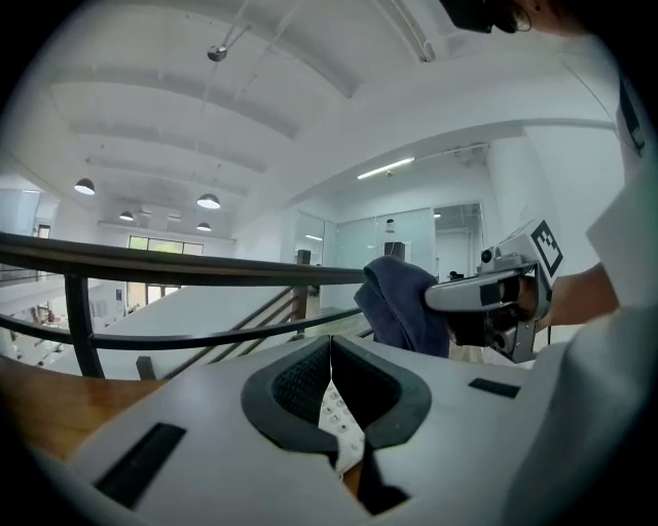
<question>More than 9 meters between the camera and the spot at pixel [363, 198]? Return a boolean.</question>
<answer>False</answer>
<question>depth of the spot at pixel [414, 301]</question>
<answer>Around 0.15 meters.</answer>
<question>Kindly provide the distance between the spot at pixel [342, 232] and the spot at pixel [309, 207].</question>
<answer>Estimated: 1.39 meters.</answer>
<question>Range to the spot at pixel [309, 207]?</question>
<answer>Maybe 4.47 meters.</answer>
<question>If I drew a straight line from the spot at pixel [289, 137] to the spot at pixel [235, 327], how long would it be?</question>
<answer>About 4.37 meters.</answer>
